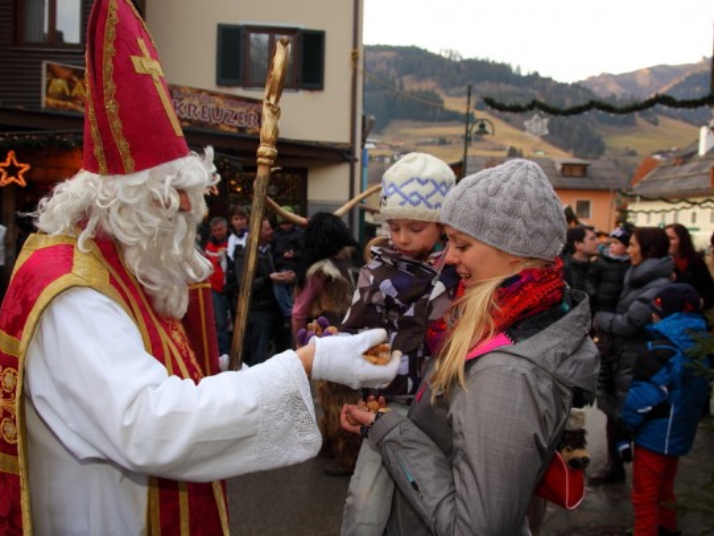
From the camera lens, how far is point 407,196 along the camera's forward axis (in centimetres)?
272

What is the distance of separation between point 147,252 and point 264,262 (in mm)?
5470

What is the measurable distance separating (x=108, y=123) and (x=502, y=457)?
1314 millimetres

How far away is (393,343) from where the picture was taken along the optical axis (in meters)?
2.66

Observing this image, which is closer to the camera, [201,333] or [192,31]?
[201,333]

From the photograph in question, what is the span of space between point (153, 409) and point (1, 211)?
40.1 feet

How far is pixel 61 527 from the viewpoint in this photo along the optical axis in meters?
1.62

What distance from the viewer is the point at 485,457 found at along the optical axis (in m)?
1.46

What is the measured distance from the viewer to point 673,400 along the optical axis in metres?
3.68

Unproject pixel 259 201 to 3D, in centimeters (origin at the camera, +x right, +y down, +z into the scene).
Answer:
(-37, -25, 230)

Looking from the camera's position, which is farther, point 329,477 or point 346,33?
point 346,33

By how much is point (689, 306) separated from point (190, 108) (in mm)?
10763

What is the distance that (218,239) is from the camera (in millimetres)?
8055

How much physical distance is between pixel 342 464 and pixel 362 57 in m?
12.4

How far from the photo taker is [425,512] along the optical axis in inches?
62.0

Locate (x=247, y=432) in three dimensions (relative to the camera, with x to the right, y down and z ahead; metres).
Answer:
(-0.26, 0.39, 1.45)

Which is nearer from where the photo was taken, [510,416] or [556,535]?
[510,416]

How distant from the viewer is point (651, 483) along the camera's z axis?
372 cm

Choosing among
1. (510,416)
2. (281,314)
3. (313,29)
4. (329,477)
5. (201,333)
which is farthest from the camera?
(313,29)

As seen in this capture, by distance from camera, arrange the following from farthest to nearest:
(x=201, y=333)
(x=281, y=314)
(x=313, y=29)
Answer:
(x=313, y=29)
(x=281, y=314)
(x=201, y=333)

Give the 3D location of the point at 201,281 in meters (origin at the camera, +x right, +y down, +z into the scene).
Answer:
(-0.54, 0.05, 2.09)

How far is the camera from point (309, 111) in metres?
15.0

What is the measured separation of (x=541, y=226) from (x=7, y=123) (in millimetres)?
11481
